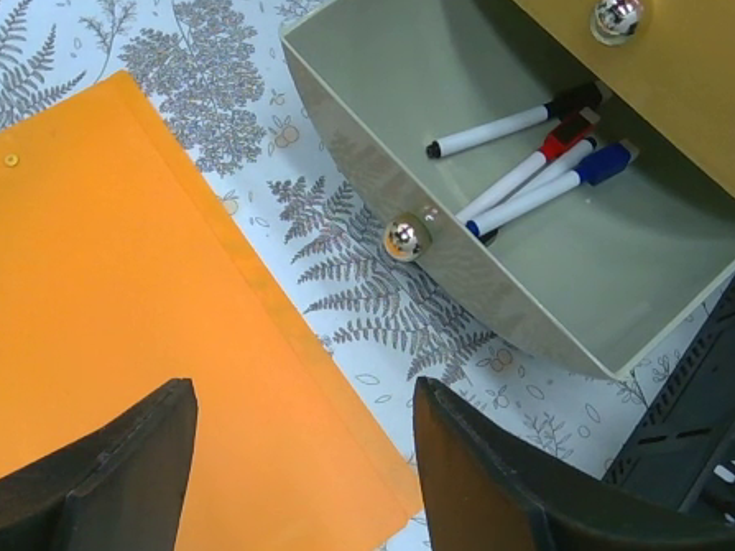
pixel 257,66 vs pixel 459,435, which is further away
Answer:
Pixel 257,66
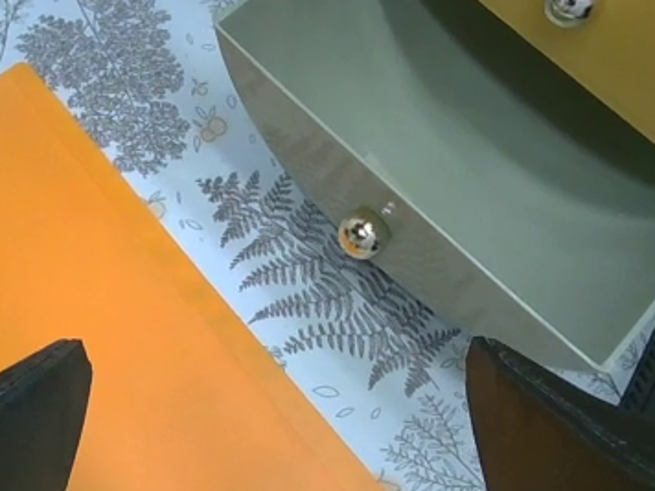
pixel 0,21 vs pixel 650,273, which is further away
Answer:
Pixel 0,21
